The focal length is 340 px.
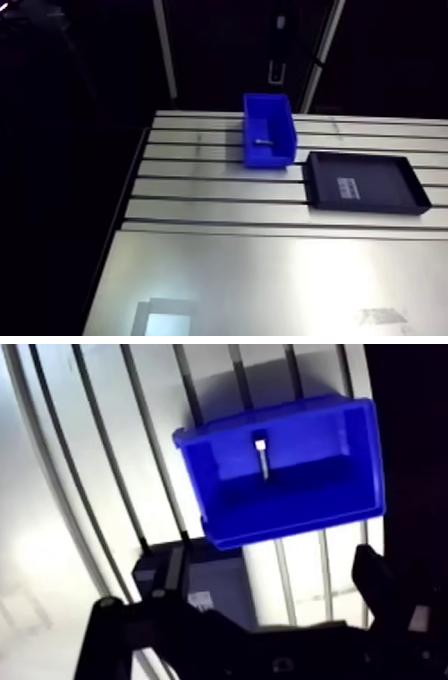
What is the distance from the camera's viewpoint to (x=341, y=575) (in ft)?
1.292

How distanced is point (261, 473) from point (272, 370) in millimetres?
103

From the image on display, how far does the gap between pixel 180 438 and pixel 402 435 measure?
48.42 inches

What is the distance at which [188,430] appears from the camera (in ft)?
0.983

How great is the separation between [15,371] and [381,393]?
3.993ft

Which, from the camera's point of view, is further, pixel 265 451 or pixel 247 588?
pixel 247 588

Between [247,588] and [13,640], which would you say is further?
[13,640]

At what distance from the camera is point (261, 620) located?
429 millimetres

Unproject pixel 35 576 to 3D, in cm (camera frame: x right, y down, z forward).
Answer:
(-25.2, 8.7, 40.7)

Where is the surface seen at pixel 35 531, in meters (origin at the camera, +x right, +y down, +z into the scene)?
(-0.231, 0.023, 0.376)

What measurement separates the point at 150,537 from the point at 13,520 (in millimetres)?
180

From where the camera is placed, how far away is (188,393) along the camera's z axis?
319 mm

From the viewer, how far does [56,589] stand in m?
0.414

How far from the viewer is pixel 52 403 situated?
0.325m

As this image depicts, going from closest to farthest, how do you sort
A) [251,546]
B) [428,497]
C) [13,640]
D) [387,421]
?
[251,546]
[13,640]
[387,421]
[428,497]

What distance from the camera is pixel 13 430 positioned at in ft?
1.055

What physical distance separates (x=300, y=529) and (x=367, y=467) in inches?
3.18

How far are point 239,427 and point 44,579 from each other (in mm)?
334

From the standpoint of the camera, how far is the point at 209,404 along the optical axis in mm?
318

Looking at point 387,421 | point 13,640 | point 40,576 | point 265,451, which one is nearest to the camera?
point 265,451

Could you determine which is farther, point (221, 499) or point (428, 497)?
point (428, 497)

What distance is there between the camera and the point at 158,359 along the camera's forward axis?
0.982 ft

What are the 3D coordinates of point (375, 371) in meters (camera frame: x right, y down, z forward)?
(0.568, -0.519, 1.110)
